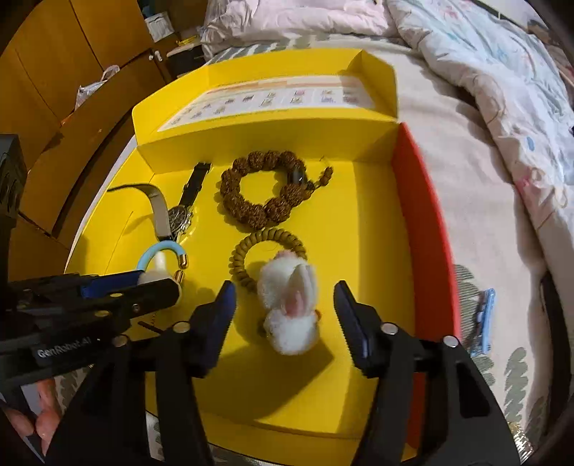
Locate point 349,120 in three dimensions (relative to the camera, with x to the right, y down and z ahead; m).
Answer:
(0.062, -0.103, 0.184)

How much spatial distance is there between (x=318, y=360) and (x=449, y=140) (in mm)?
293

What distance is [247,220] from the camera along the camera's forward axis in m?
0.18

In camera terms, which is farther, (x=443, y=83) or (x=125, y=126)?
(x=125, y=126)

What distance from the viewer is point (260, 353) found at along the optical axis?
13.4 centimetres

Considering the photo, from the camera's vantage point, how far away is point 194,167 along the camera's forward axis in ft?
0.81

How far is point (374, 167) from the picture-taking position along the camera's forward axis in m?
0.21

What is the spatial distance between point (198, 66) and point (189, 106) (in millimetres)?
1196

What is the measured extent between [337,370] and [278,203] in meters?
0.13

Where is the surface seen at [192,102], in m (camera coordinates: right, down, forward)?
(-0.158, -0.221, 0.315)

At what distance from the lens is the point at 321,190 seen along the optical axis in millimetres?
202

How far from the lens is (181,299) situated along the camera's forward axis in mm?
165

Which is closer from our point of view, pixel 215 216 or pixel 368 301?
pixel 368 301

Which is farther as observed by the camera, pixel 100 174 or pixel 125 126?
pixel 125 126

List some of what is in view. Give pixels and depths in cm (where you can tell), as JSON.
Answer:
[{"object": "blue clip", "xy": [484, 322]}, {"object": "watch", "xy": [179, 214], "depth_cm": 20.7}, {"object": "coil hair tie", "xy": [267, 256]}, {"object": "bead bracelet", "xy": [267, 188]}, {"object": "box floor", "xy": [377, 222], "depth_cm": 17.4}, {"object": "pompom", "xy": [291, 331], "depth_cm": 10.0}]

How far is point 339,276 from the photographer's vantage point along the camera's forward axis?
0.508 feet

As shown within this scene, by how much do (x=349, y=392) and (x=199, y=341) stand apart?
0.10 m

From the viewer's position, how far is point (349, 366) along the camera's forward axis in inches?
4.73
